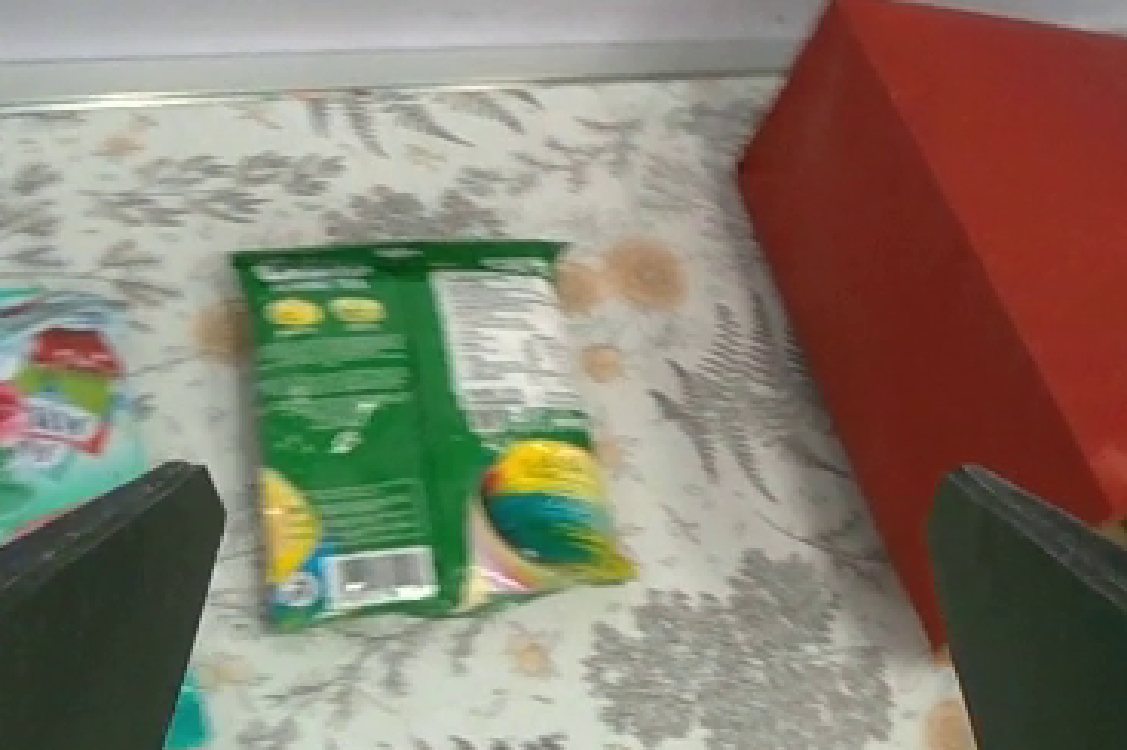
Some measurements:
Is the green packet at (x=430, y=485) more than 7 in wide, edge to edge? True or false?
false
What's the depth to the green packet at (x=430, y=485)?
It's 17.0 in away.
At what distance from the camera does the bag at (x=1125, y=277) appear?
18.0 in or so.
